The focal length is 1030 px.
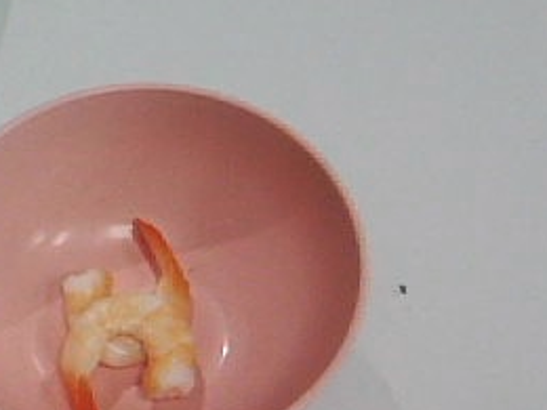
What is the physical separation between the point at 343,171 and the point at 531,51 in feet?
0.34

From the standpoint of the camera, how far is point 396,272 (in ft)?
1.26

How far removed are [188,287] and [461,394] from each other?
0.10 m

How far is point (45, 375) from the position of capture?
1.091 feet

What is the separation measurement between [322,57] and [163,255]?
0.13 meters

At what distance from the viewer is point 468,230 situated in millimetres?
398

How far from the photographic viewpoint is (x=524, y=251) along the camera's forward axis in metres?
0.40

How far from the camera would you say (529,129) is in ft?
1.41

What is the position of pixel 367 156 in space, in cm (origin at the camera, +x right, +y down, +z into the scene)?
(3.6, -1.9, 41.5)

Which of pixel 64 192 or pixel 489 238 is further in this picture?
pixel 489 238

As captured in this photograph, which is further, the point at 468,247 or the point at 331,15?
the point at 331,15

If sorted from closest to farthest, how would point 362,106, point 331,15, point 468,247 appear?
point 468,247 < point 362,106 < point 331,15

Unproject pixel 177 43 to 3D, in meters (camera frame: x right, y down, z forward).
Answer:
(-0.041, -0.069, 0.441)

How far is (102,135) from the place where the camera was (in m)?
0.35

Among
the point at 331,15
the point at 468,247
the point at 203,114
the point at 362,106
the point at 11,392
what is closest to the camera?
the point at 11,392

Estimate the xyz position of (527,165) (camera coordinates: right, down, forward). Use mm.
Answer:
(97, -15, 420)

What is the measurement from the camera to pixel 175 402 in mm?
335

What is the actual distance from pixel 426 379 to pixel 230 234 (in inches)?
3.25

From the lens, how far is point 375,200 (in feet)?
1.32

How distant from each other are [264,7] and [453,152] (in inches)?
4.16

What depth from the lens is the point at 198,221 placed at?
36.9cm

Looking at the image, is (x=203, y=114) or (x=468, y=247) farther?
(x=468, y=247)

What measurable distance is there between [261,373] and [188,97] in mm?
95
